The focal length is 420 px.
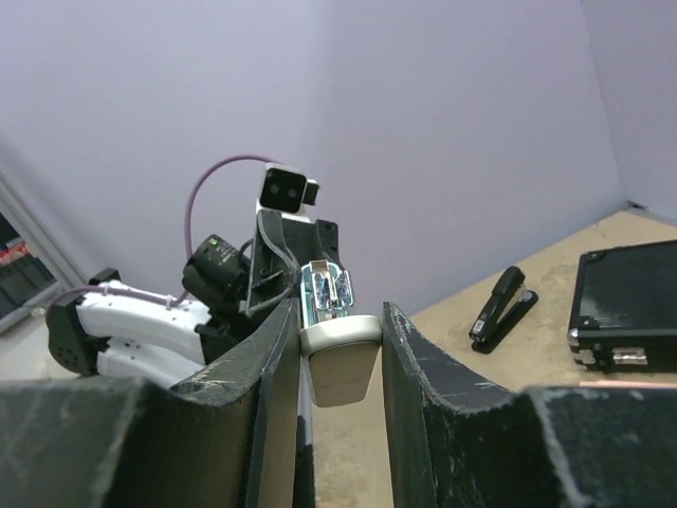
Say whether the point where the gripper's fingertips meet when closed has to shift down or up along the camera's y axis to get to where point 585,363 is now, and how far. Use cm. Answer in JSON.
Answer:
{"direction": "down", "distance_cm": 11.3}

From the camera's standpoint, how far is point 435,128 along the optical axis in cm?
76.5

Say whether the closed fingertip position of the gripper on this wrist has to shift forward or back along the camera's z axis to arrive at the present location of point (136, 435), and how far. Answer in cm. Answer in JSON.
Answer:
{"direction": "back", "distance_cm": 11.7}

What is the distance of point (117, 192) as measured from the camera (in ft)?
2.44

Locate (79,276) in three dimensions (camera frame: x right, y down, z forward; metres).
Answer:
(-0.511, 0.031, 0.789)

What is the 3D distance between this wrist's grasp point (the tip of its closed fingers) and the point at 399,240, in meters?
0.69

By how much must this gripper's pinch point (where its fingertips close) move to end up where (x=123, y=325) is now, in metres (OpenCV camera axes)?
(-0.271, 0.061, 0.353)

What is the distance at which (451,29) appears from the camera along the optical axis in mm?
709

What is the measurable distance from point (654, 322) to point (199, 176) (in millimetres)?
715

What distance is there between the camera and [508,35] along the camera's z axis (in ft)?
2.37

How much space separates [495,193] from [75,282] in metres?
0.83

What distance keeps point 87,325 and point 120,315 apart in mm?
51

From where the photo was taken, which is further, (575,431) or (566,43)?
(566,43)

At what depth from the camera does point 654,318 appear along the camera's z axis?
48.2 centimetres

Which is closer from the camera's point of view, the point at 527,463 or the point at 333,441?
the point at 527,463

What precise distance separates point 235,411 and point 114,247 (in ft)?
2.83

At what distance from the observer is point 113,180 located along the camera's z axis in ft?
2.42

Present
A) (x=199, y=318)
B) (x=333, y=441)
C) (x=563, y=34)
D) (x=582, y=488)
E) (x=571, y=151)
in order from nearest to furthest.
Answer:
1. (x=582, y=488)
2. (x=199, y=318)
3. (x=333, y=441)
4. (x=563, y=34)
5. (x=571, y=151)

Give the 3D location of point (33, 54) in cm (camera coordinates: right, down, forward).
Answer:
(-50.1, -32.9, 65.7)

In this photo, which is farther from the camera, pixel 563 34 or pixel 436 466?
pixel 563 34

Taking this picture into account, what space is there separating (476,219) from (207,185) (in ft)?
1.72

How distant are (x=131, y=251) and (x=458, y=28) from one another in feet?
2.35

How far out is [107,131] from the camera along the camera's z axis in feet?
2.32

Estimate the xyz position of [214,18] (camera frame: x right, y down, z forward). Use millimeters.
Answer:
(-214, -390, 665)

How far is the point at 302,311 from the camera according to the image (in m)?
0.14

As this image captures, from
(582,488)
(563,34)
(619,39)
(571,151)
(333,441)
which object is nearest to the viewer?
(582,488)

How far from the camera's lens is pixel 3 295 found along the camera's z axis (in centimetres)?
233.5
